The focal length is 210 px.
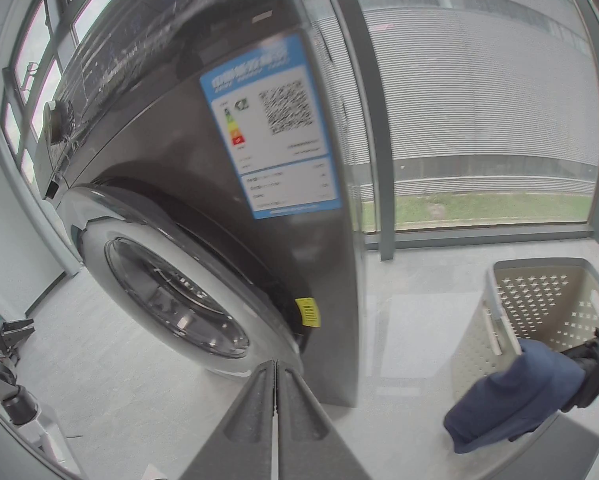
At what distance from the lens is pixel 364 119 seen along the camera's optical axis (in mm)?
696

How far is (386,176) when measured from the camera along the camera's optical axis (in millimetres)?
723

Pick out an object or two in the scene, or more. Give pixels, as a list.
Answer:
- laundry basket (554,291)

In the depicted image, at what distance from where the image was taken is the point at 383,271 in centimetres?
88.5

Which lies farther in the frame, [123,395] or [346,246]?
[123,395]

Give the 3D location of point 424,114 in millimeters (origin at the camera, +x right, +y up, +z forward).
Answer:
(505, 494, 696)

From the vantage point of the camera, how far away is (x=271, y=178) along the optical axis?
13.8cm

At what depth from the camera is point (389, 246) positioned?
891 mm

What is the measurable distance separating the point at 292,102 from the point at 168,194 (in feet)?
0.45

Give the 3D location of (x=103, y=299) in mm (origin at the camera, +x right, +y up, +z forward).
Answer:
(-1673, -494, 1241)

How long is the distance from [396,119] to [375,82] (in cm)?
23.4

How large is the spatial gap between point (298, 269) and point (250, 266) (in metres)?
0.04

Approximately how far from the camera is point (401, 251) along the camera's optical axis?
0.96m

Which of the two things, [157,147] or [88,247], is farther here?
[88,247]

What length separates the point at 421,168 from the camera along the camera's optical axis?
819 millimetres

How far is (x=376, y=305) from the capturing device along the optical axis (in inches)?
29.54

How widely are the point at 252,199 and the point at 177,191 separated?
74mm

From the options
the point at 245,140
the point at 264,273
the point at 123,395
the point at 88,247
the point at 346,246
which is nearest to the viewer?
the point at 245,140
